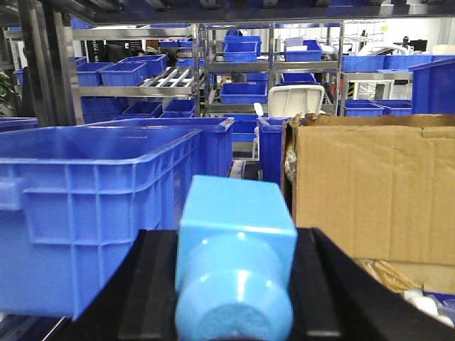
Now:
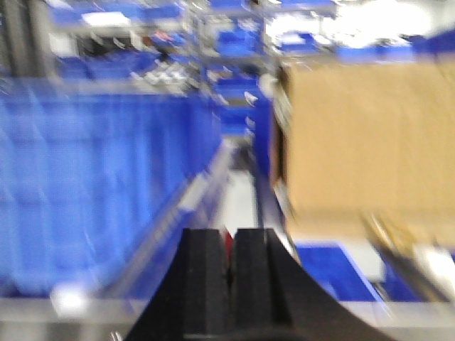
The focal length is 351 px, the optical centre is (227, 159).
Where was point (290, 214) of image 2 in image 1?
hidden
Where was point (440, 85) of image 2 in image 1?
[426, 149]
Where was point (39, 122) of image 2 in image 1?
[94, 182]
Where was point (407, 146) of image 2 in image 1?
[396, 198]
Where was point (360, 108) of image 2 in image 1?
[357, 164]
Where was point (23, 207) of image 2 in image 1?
[76, 247]
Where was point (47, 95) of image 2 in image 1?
[102, 160]
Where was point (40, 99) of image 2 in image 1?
[96, 164]
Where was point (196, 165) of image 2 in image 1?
hidden
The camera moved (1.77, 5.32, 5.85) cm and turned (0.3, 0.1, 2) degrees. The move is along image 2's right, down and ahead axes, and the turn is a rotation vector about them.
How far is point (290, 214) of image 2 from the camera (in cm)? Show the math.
Same point in image 1: hidden, so can't triangulate
Estimated depth ≈ 38.4 cm
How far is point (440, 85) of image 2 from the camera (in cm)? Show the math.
Same point in image 1: (426, 149)
Lens distortion: small
Without the rotation = (426, 149) rotated by (-0.3, -0.1, -2) degrees = (425, 144)
Disparity in y = 144 - 85 = 59 px
Pixels from centre = 144 - 159 = -15 px
Depth = (focal length × move down - pixels from centre × move ahead) / disparity = (351 × 5.32 - (-15) × 5.85) / 59 = (1867.32 - (-87.75)) / 59 = 1955.07 / 59 = 33.1 cm
